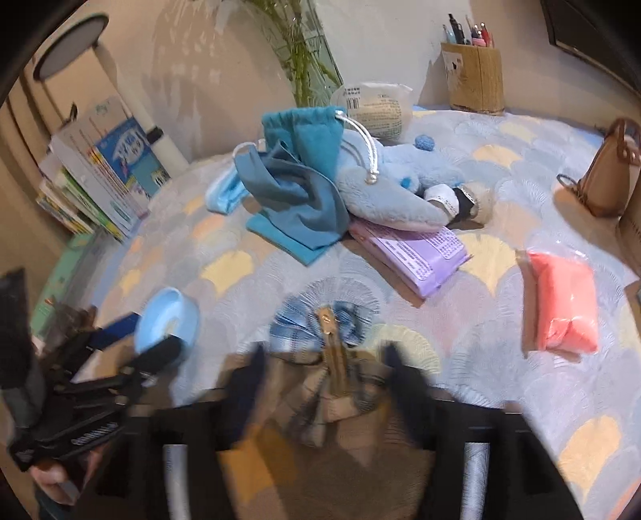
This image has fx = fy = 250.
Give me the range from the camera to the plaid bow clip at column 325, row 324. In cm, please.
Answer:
14.1 cm
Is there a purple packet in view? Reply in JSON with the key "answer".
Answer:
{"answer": "yes"}
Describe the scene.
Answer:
A table with a patterned cloth holds a plaid bow, a drawstring pouch, a grey-blue plush item, and purple and coral packets. Books stand at the left, a pen holder is at the back, and a brown bag is at the right. Black gripper parts reach in from the bottom of the view.
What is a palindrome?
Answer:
A palindrome is a word or phrase that reads the same forwards and backwards, such as "level".
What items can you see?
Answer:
I can see a bow, a drawstring pouch, a plush item, a light blue ring-shaped object, purple and coral packets, books, a pen holder, a brown bag and black gripper parts.
